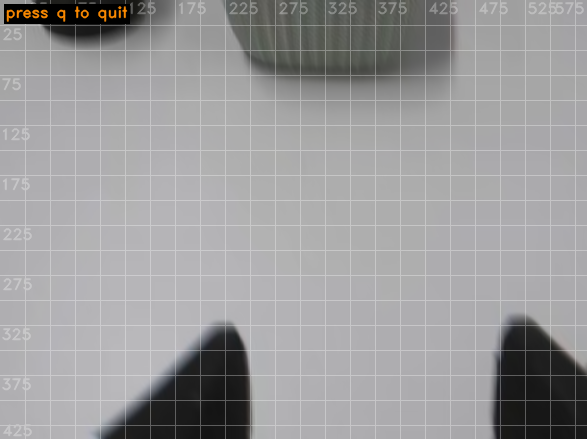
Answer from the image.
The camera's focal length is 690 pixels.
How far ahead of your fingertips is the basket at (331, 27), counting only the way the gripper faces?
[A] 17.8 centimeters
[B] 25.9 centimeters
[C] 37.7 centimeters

[C] 37.7 centimeters

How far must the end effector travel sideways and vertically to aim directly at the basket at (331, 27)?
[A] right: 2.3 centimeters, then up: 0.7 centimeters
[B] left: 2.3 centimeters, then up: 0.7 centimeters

[B] left: 2.3 centimeters, then up: 0.7 centimeters

